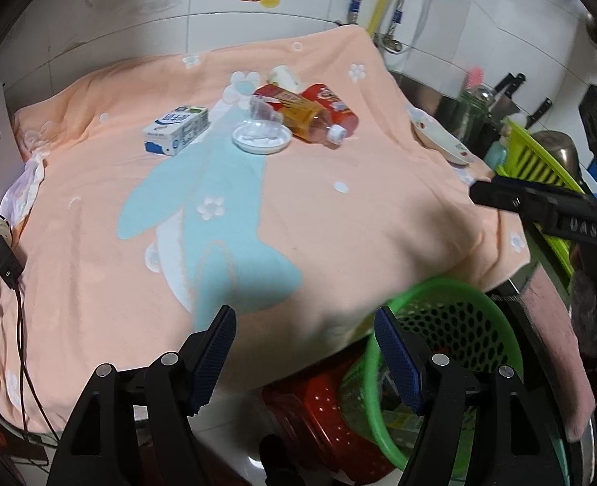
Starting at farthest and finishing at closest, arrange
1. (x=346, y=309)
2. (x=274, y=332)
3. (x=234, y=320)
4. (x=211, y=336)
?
(x=346, y=309) → (x=274, y=332) → (x=234, y=320) → (x=211, y=336)

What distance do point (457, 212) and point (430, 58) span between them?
562 millimetres

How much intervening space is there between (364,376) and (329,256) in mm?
127

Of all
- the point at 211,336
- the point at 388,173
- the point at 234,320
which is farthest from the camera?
the point at 388,173

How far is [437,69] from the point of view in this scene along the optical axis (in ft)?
1.660

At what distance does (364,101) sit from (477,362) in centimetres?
55.9

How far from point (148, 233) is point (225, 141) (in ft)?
0.680

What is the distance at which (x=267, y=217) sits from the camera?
268 mm

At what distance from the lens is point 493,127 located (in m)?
0.485

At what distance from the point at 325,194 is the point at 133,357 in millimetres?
278

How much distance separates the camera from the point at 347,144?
40.7cm

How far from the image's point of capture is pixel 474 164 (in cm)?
48.0

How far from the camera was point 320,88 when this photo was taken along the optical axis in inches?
15.52

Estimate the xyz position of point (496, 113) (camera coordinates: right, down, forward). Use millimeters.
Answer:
(560, -374, 455)

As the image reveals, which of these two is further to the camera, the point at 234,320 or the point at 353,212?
the point at 353,212

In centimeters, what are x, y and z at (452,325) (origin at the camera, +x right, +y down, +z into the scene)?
(25.5, 13.6, 33.2)

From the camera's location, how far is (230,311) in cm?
10.7

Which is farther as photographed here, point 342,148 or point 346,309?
point 342,148

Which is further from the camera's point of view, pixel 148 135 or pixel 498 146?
pixel 498 146

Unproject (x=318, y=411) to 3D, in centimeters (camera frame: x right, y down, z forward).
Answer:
(3.5, 31.5, 38.3)

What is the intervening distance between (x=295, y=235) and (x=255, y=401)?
2.594 feet

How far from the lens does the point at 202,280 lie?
0.689 feet

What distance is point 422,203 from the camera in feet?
1.081
